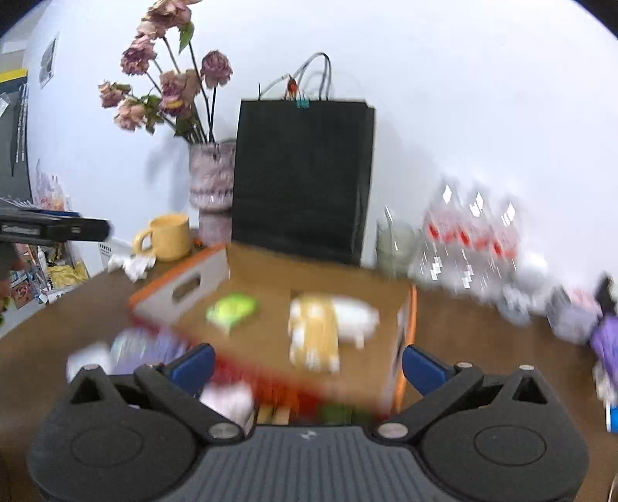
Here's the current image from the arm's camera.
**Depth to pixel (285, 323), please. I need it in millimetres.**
419 mm

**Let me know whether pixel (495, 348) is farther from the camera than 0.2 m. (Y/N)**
Y

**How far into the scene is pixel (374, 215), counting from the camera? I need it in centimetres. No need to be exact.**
57 cm

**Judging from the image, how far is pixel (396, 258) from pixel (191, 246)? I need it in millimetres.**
448 mm

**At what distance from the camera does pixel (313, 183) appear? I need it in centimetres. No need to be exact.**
47 cm

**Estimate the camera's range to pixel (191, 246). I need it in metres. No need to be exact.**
0.62 m

